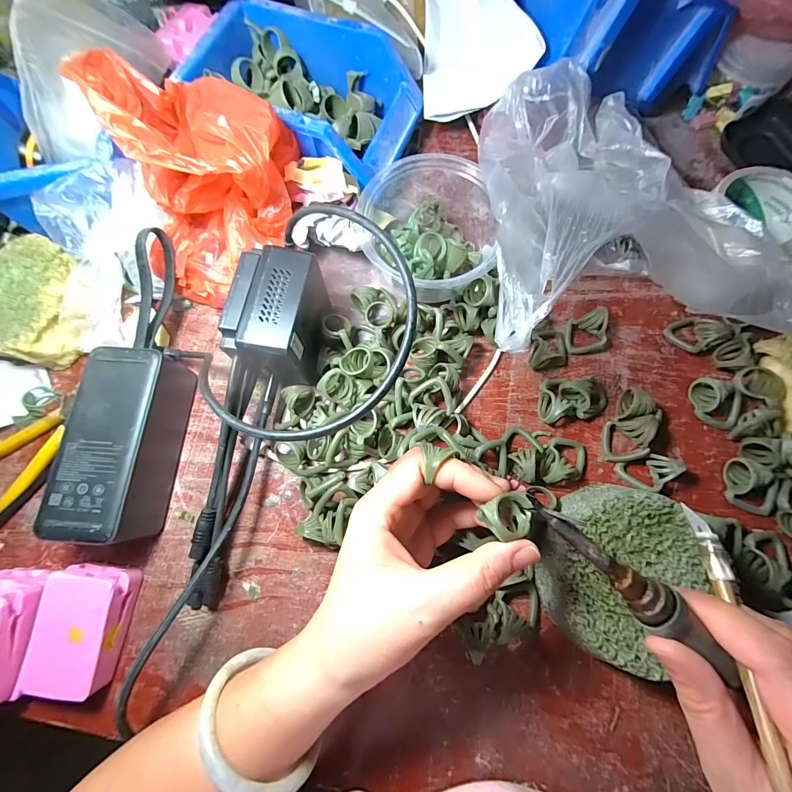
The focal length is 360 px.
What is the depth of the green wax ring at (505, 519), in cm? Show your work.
Opposite edges: (477, 516), (532, 516)
True size ≈ 2.8 cm
Apparent size = 532 - 477 = 55 px
Depth = focal length × true size / apparent size = 360 × 2.8 / 55 = 18.3 cm
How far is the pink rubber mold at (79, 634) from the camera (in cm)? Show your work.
Opposite edges: (0, 585), (141, 585)
True size ≈ 9.4 cm
Apparent size = 141 - 0 = 141 px
Depth = focal length × true size / apparent size = 360 × 9.4 / 141 = 24.0 cm
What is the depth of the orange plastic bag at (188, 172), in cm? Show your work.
Opposite edges: (83, 51), (223, 306)
True size ≈ 21.4 cm
Apparent size = √((223 - 83)² + (306 - 51)²) = 291 px
Depth = focal length × true size / apparent size = 360 × 21.4 / 291 = 26.5 cm
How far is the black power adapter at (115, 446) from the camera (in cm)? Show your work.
Opposite edges: (143, 348), (93, 545)
True size ≈ 14.7 cm
Apparent size = √((143 - 93)² + (545 - 348)²) = 203 px
Depth = focal length × true size / apparent size = 360 × 14.7 / 203 = 26.1 cm
